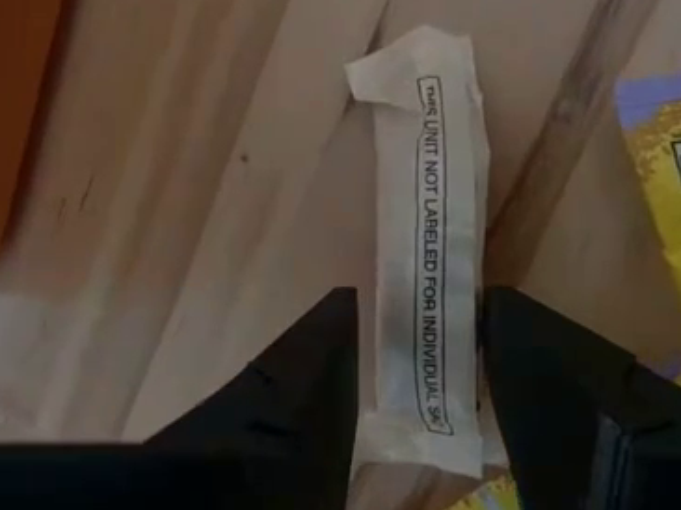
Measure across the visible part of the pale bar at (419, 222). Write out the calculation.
True span ≈ 8.5 cm
Endpoints: (415, 28), (426, 464)
Apparent span = √((426 − 415)² + (464 − 28)²) = 436 px
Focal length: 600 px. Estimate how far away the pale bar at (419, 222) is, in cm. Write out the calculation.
Distance from the camera = focal length × true span / apparent span = 600 × 8.5 / 436 = 11.7 cm
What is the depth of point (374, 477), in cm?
12.7
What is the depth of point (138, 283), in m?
0.144
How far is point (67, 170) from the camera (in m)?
0.149
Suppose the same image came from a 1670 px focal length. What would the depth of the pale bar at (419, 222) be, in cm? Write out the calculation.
Distance from the camera = focal length × true span / apparent span = 1670 × 8.5 / 436 = 32.6 cm
